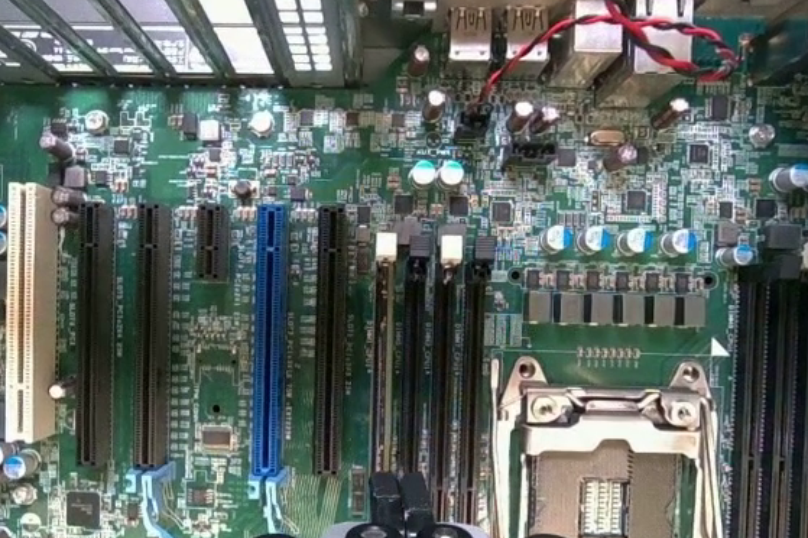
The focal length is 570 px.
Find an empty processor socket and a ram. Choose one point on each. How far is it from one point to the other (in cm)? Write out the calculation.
Empty processor socket: at (607, 483), depth ≈ 19.3 cm
Ram: at (386, 350), depth ≈ 19.4 cm
Offset across the image ≈ 8.8 cm
Depth offset = 19.4 - 19.3 = 0.1 cm
Distance = sqrt(offset across the image^2 + depth offset^2) = sqrt(8.8^2 + 0.1^2) = 8.8 cm
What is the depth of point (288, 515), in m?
0.199
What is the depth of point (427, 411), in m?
0.195
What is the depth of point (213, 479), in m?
0.200
